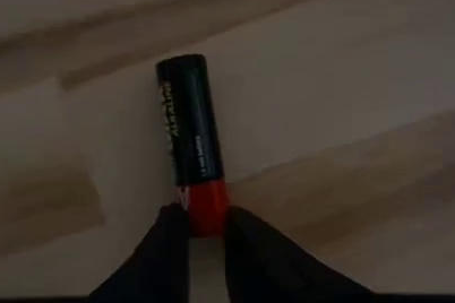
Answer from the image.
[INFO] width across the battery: 13 millimetres
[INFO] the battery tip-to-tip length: 48 millimetres
